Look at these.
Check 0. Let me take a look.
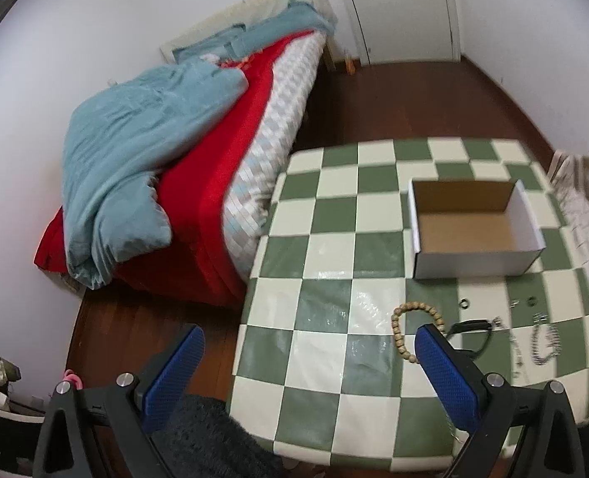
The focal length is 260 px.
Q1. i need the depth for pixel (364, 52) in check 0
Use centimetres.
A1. 175.6

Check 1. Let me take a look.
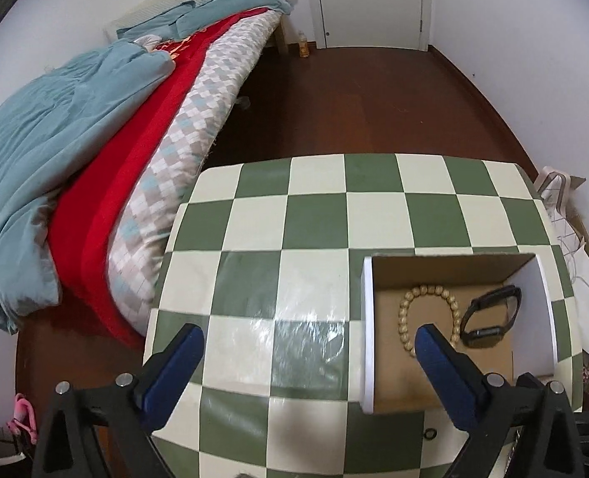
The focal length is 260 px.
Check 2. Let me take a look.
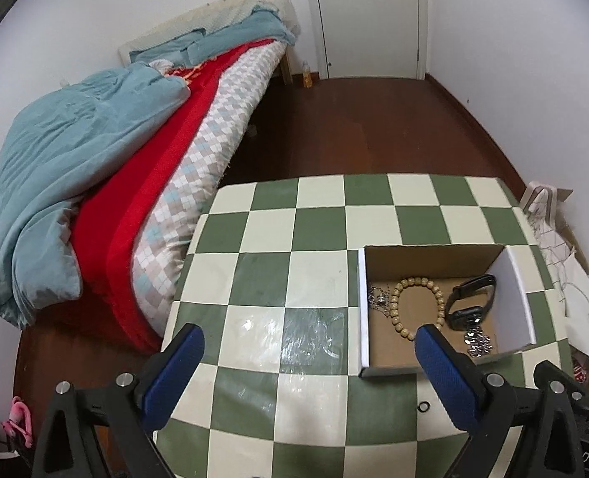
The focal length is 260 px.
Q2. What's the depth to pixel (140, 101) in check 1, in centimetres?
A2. 49.8

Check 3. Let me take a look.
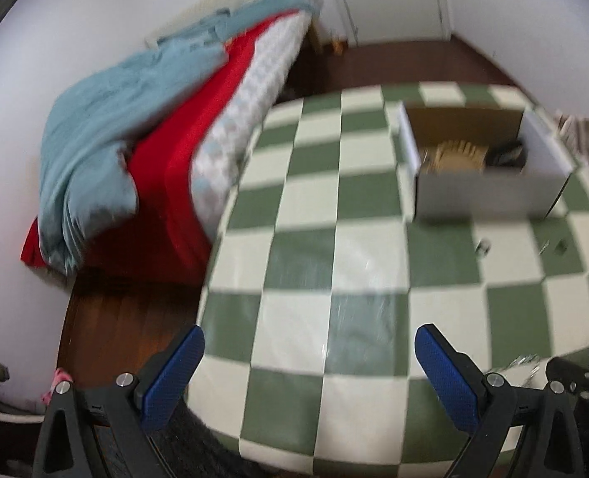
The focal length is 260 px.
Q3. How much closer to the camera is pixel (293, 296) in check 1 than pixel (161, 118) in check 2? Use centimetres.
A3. 33.9

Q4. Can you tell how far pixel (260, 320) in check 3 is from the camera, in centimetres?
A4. 25.6

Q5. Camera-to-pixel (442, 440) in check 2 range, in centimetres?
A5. 17.2

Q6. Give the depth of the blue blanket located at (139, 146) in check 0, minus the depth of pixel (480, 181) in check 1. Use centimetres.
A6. 28.2

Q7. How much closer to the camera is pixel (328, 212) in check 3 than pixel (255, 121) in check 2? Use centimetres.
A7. 126.1

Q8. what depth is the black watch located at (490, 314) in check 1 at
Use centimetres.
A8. 20.9

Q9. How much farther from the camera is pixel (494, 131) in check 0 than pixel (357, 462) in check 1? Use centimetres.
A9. 80.7

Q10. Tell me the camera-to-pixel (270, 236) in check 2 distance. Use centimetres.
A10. 37.4

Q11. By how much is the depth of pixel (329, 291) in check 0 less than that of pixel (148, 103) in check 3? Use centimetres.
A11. 17.5

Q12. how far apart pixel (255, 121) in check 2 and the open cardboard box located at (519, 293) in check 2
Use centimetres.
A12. 167.8

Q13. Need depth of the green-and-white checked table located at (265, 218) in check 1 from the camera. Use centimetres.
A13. 32.2

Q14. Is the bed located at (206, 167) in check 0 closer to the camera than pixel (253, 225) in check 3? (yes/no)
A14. no

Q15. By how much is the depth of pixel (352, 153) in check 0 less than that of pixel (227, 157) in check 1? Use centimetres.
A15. 58.2

